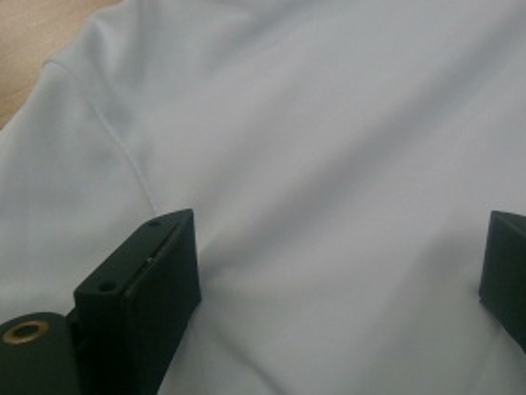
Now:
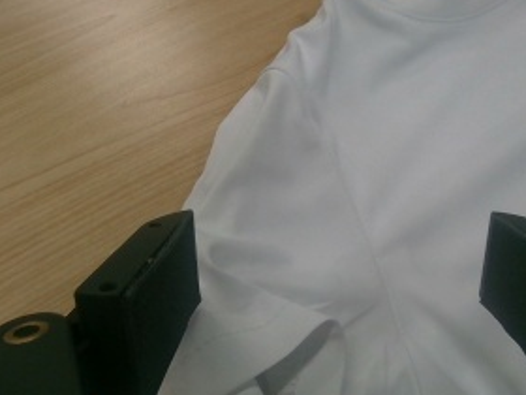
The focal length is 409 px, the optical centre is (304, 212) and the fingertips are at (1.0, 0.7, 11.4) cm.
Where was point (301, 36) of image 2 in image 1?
[102, 18]
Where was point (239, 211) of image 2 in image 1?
out of view
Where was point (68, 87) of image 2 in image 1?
out of view
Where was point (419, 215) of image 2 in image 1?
[253, 223]
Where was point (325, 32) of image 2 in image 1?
[131, 11]
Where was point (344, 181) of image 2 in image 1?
[151, 194]
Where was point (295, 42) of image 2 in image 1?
[92, 26]
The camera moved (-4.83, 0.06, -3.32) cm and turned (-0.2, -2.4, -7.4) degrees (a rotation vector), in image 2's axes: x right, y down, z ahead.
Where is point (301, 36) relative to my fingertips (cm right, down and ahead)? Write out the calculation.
Same point in image 1: (102, 18)
Lens distortion: small
Without the rotation = (102, 18) rotated by (0.2, 2.4, 7.4) degrees = (149, -3)
Shift in x = 149 - 301 = -152 px
Pixels from centre = 149 - 304 = -155 px
Depth = (focal length * move right - pixels from centre * move ahead) / shift = (409 * (-4.83) - (-155) * (-3.32)) / (-152) = (-1975.47 - 514.6) / (-152) = -2490.07 / (-152) = 16.4 cm
Right of the camera = (x - centre x) * depth / focal length = (301 - 304) * 16.4 / 409 = -0.1 cm
Down from the camera = (y - centre y) * depth / focal length = (36 - 212) * 16.4 / 409 = -7.1 cm
From the fingertips = (right, down, depth) - fingertips = (-0.1, -7.1, 16.4) - (1.0, 0.7, 11.4) = (-1.1, -7.8, 5.0) cm
Between the fingers? no
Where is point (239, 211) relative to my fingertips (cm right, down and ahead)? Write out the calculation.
Same point in image 1: out of view, so can't triangulate
Estimated depth ≈ 14.6 cm
Right of the camera = (x - centre x) * depth / focal length = (239 - 304) * 14.6 / 409 = -2.3 cm
Down from the camera = (y - centre y) * depth / focal length = (211 - 212) * 14.6 / 409 = 0.0 cm
From the fingertips = (right, down, depth) - fingertips = (-2.3, 0.0, 14.6) - (1.0, 0.7, 11.4) = (-3.3, -0.7, 3.2) cm
Between the fingers? no
